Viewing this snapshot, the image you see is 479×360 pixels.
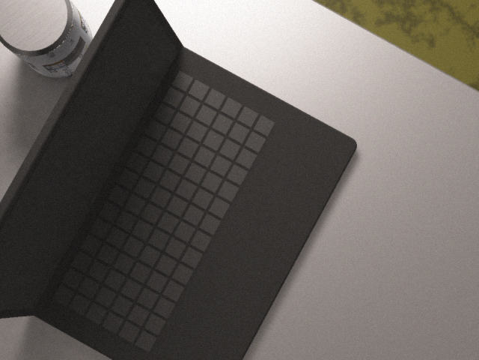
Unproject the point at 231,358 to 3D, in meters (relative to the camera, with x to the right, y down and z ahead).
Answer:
(-0.008, 0.178, 0.812)

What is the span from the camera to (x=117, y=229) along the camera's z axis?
820 millimetres

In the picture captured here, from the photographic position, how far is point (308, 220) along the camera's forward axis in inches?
32.33

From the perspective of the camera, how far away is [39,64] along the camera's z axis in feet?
2.540

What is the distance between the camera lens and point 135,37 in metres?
0.700

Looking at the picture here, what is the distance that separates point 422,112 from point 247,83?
0.184m

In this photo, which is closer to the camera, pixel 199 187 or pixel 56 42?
pixel 56 42

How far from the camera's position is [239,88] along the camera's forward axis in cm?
83.0

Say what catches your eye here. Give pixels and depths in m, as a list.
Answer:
- can (45, 34): 0.734 m

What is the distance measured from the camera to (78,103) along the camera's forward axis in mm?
660

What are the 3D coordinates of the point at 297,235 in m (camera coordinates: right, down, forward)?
(0.059, 0.056, 0.820)

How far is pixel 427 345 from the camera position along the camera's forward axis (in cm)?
82.5

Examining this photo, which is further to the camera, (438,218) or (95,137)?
(438,218)

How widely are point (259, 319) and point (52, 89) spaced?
1.039 ft

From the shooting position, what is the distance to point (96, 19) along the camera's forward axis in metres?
0.847

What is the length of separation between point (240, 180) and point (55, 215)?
19.1cm

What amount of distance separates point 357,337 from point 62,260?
308 mm

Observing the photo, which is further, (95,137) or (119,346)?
(119,346)
